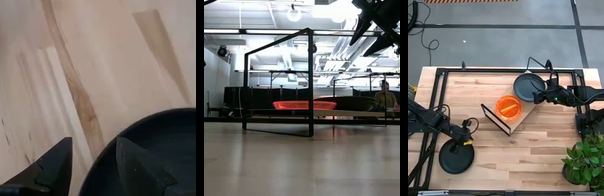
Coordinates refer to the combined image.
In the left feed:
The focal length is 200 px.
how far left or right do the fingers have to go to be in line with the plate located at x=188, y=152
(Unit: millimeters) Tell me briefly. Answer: Probably 85 mm to the right.
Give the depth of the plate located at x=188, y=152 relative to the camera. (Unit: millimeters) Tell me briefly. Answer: 173 mm or so.
